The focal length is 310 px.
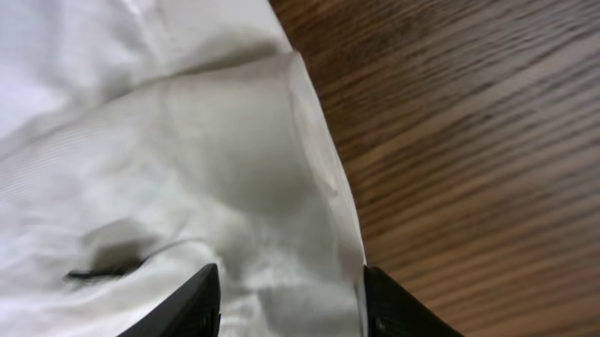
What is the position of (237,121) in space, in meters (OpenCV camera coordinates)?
(-0.015, -0.012, 0.076)

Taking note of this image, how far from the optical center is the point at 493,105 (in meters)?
0.078

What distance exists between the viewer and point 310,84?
74 millimetres

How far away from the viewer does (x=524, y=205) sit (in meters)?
0.095

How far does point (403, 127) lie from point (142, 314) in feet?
0.368

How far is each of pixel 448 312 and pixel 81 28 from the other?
0.154 metres

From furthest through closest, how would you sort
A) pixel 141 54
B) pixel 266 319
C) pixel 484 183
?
pixel 266 319
pixel 484 183
pixel 141 54

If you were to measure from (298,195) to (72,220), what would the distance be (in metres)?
0.069

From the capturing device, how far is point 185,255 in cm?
9.9

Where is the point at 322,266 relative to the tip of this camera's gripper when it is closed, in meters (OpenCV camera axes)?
(0.008, -0.002, 0.007)

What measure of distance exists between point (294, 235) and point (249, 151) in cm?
3.2

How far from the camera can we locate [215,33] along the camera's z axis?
0.220 ft

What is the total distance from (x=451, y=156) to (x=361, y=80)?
0.035 metres

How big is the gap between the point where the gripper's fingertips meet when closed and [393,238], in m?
0.035

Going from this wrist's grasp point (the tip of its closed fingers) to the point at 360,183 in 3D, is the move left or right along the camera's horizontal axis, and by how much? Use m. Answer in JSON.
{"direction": "right", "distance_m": 0.019}

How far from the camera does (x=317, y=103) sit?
3.00 inches

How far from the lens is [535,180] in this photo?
9.0 centimetres

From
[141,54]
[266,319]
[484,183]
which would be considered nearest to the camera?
[141,54]

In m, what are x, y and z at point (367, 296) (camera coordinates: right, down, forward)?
(0.020, 0.038, 0.088)

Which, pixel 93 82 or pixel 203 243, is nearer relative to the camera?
pixel 93 82

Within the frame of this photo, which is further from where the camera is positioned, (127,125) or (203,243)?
(203,243)

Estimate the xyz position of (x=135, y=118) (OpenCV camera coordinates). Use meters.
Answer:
(-0.041, -0.012, 0.076)

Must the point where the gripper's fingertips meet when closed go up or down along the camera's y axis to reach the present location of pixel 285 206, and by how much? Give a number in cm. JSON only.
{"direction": "up", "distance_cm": 2.3}

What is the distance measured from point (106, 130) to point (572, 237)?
0.148m

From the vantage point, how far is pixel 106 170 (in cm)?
8.3

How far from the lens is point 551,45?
0.229 feet
